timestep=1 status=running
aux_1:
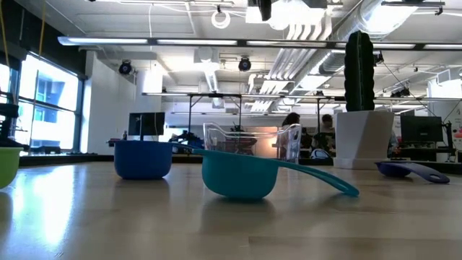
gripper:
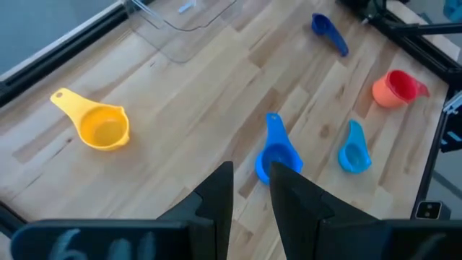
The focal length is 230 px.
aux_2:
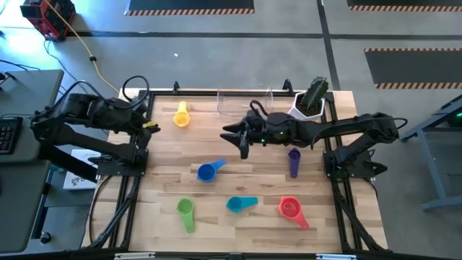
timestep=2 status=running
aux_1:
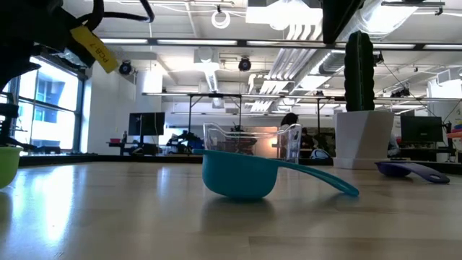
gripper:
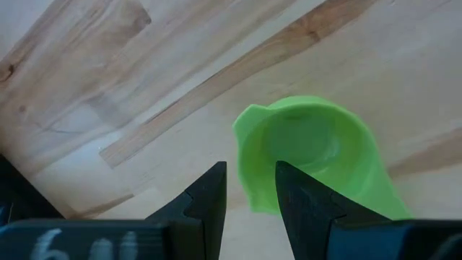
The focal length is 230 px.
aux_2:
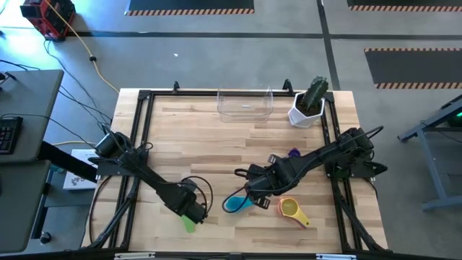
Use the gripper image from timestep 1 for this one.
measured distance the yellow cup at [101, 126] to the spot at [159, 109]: 4 in
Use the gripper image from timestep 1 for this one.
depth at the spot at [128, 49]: 18 in
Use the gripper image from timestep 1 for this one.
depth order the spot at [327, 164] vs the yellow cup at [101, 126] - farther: the spot at [327, 164]
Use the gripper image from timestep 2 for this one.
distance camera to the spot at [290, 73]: 5 in
